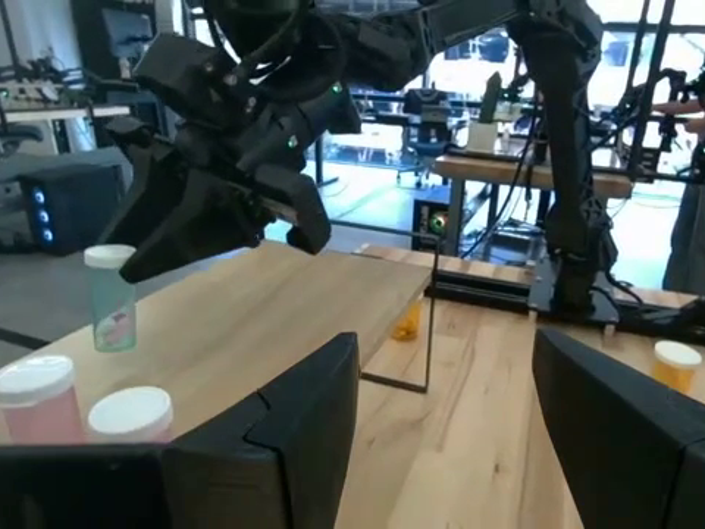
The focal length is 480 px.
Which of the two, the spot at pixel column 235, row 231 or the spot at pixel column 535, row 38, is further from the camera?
The spot at pixel column 535, row 38

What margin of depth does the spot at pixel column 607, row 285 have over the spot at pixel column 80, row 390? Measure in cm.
41.9cm

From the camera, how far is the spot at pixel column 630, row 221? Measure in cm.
322.4cm

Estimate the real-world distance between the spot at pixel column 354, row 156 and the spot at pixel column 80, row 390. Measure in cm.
437.4cm

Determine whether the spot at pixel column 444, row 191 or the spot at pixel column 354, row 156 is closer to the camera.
The spot at pixel column 444, row 191

